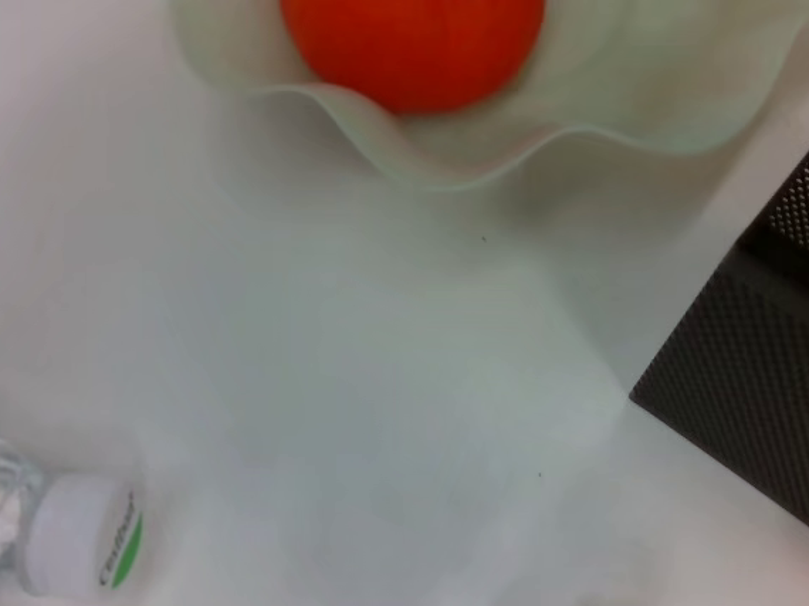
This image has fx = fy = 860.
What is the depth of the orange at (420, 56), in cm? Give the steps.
True span ≈ 6.9 cm
Edges: (304, 56), (527, 56)
Apparent span = 527 − 304 = 223 px
Distance = focal length × true span / apparent span = 860 × 6.9 / 223 = 26.6 cm
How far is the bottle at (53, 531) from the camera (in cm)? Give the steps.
True span ≈ 3.2 cm
Edges: (47, 595), (59, 472)
Apparent span = √((59 − 47)² + (595 − 472)²) = 124 px
Distance = focal length × true span / apparent span = 860 × 3.2 / 124 = 22.2 cm
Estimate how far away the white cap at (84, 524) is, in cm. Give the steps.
True span ≈ 3.0 cm
Edges: (75, 597), (91, 476)
Apparent span = √((91 − 75)² + (597 − 476)²) = 122 px
Distance = focal length × true span / apparent span = 860 × 3.0 / 122 = 21.1 cm
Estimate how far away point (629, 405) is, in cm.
25.9
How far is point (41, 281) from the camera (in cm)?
28.0
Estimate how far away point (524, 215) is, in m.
0.28
